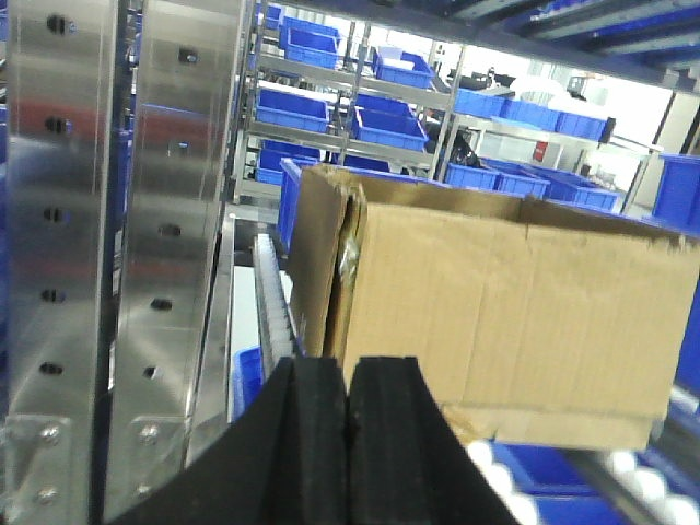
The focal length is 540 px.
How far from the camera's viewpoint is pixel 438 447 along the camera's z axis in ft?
0.286

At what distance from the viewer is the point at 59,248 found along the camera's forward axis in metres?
0.288

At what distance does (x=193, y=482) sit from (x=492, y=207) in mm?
671

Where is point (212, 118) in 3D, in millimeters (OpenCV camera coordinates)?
(-64, -62, 281)

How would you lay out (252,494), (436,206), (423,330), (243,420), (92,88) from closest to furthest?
(252,494), (243,420), (92,88), (423,330), (436,206)

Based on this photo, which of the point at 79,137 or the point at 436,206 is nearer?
the point at 79,137

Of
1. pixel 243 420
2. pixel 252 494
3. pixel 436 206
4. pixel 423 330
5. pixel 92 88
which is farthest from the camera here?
pixel 436 206

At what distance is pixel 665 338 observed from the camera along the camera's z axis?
45.9 cm

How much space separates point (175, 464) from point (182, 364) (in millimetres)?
91

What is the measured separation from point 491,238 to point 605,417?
0.660 ft

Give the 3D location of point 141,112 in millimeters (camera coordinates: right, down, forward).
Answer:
(-99, -64, 276)

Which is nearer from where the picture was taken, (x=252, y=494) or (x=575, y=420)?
(x=252, y=494)

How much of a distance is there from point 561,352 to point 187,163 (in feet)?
1.108

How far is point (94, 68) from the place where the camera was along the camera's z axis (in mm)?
260

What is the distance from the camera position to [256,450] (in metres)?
0.082

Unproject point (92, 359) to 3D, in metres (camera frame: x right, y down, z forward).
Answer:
(-0.140, 0.069, 0.313)

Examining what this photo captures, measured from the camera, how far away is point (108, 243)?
0.294 metres

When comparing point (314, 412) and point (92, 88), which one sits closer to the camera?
point (314, 412)

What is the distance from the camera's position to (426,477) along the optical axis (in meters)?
0.080

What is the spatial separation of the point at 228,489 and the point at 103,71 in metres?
0.242

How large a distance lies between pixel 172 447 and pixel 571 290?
0.321 meters

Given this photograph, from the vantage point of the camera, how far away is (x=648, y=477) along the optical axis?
18.49 inches

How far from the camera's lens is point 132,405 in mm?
335
